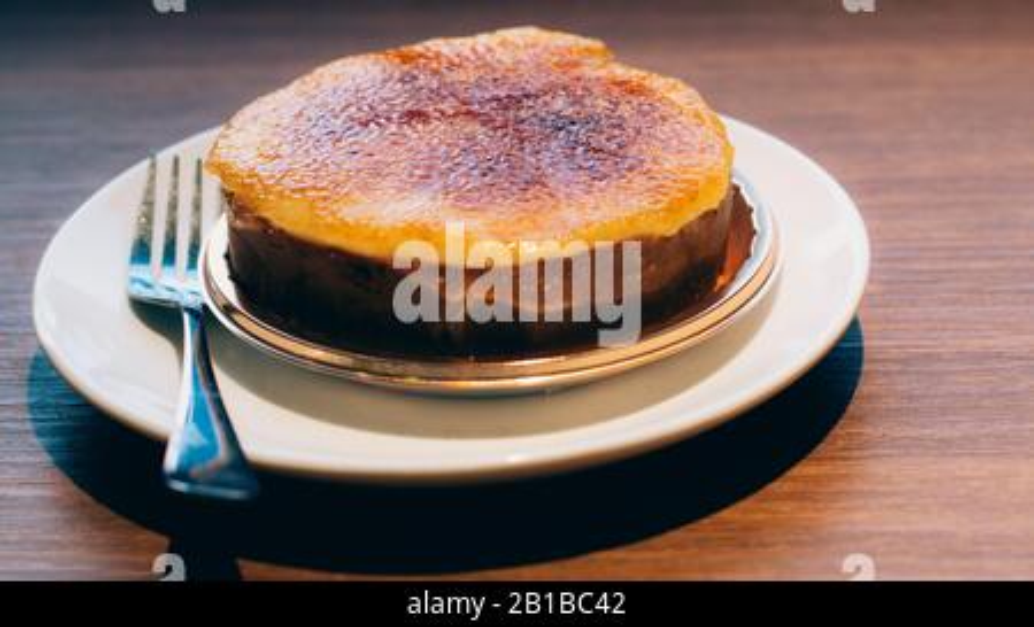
[request] Compare the round dessert @ x=479, y=180 with the white plate @ x=456, y=423 and say which is bigger.
[reply] the white plate
[request] What does the silver serving plate @ x=495, y=368 measure lengthwise? Measure in m.
[reply] 0.121 meters
[request] How far is the metal fork @ x=198, y=391 away from the white plate @ x=456, y=423? Measure in m.
[reply] 0.058 meters
